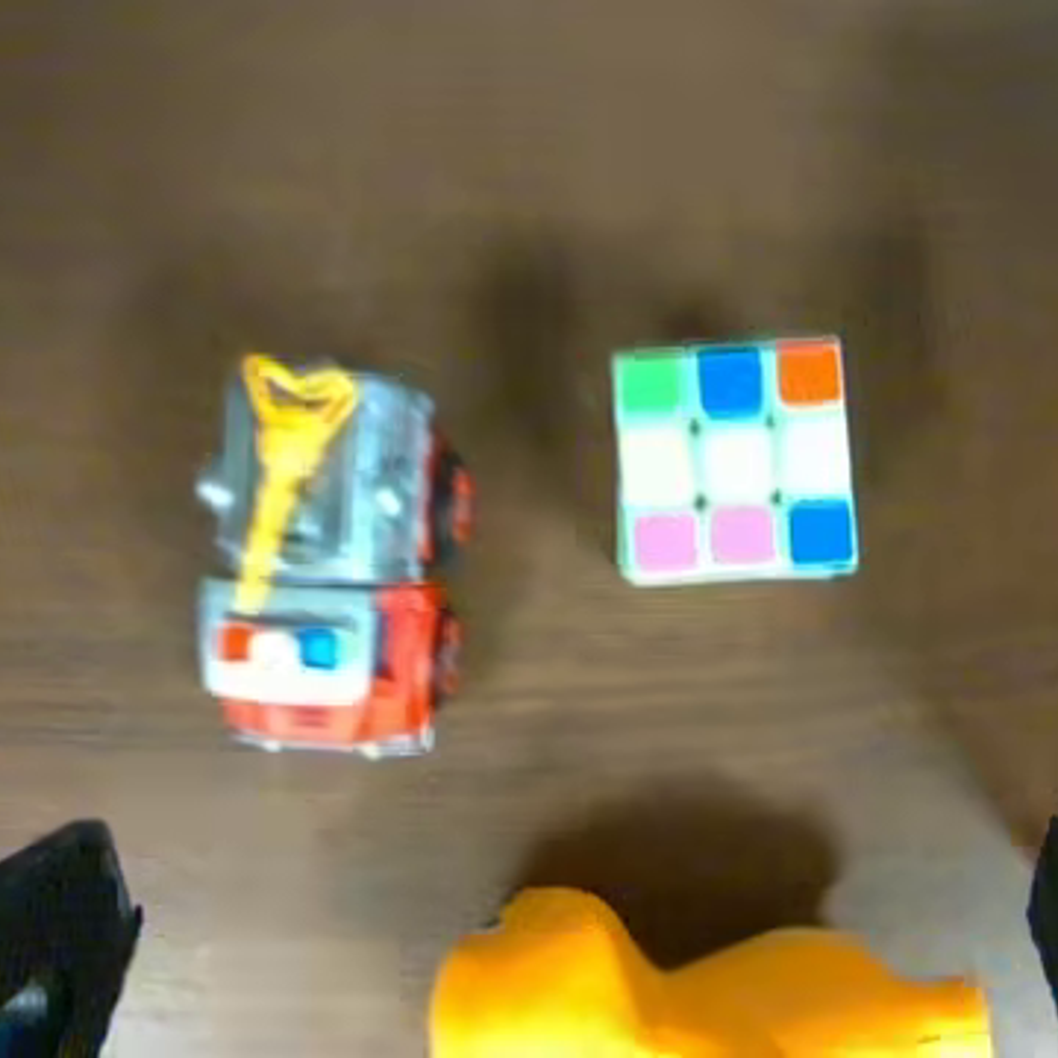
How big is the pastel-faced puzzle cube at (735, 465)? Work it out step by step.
Physical size ~ 5.8 cm
Edges: (730, 344), (740, 576)
Size in pixels = sqrt((740 - 730)**2 + (576 - 344)**2) = 232 px
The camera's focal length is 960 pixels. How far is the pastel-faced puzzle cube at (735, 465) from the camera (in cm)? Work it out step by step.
Depth = focal length * physical size / size in pixels = 960 * 5.8 / 232 = 24.0 cm
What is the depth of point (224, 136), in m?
0.30
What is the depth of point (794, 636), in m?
0.29
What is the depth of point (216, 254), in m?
0.30
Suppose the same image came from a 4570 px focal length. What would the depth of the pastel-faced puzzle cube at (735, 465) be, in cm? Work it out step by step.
Depth = focal length * physical size / size in pixels = 4570 * 5.8 / 232 = 114.2 cm
